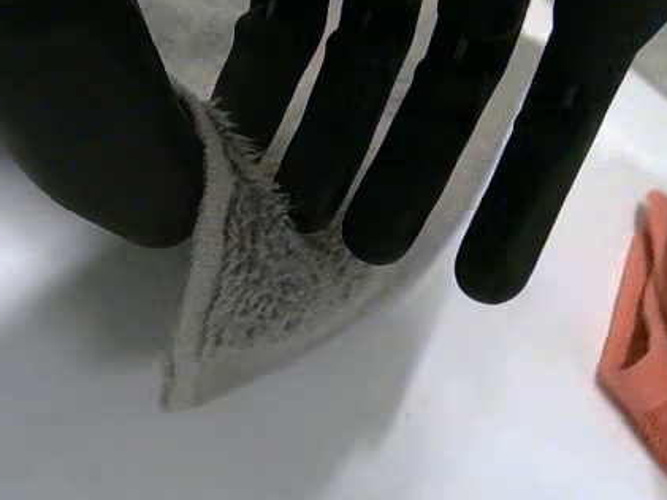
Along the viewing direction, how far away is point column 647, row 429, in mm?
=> 225 mm
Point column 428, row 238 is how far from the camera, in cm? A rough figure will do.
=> 23 cm
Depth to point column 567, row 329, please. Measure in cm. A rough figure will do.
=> 25 cm
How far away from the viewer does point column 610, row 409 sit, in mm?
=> 232 mm
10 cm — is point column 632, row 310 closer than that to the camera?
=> no
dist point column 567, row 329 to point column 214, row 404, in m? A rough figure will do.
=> 0.16 m
